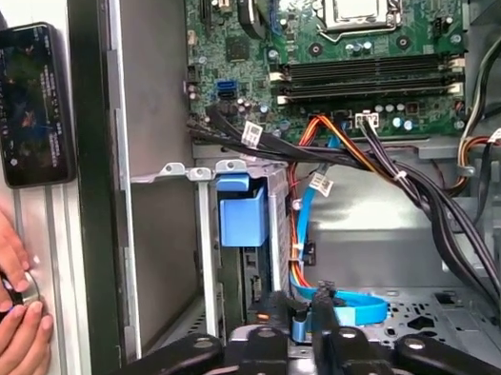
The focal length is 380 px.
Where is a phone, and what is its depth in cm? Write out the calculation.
Location: (27, 78)
Edges: (21, 26), (41, 185)
Apparent size = √((41 - 21)² + (185 - 26)²) = 160 px
True size ≈ 16.4 cm
Depth = focal length · true size / apparent size = 380 · 16.4 / 160 = 38.9 cm
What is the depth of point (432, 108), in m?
0.322
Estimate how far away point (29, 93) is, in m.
0.385
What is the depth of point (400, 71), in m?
0.318
